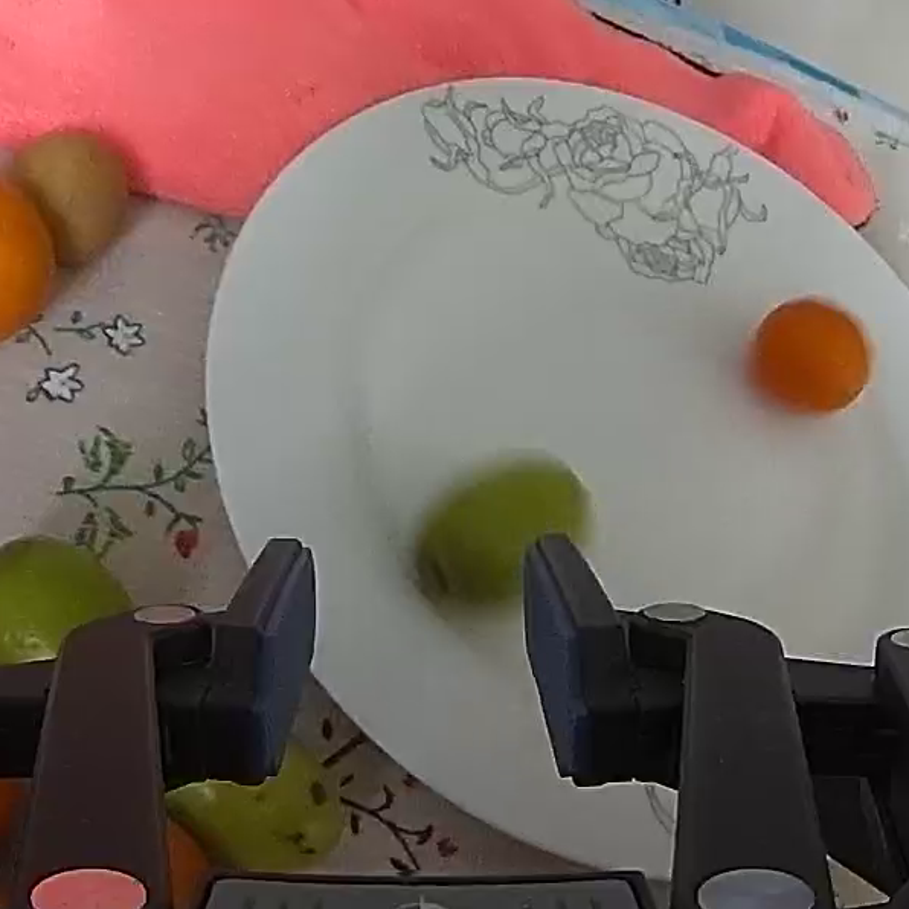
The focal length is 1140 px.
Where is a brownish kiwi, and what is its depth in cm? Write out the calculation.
Position in the image: (75, 197)
Endpoints: (46, 134), (111, 244)
Span in the image = √((111 - 46)² + (244 - 134)²) = 128 px
Physical span ≈ 2.8 cm
Depth = focal length · physical span / span in the image = 1140 · 2.8 / 128 = 24.9 cm
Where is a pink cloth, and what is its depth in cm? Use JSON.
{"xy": [182, 29], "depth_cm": 26.6}
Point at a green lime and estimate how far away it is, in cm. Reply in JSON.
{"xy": [37, 601], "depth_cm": 17.6}
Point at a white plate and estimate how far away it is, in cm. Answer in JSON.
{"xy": [781, 522], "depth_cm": 25.8}
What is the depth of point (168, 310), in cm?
25.0
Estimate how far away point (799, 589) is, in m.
0.247
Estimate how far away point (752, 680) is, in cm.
8.9
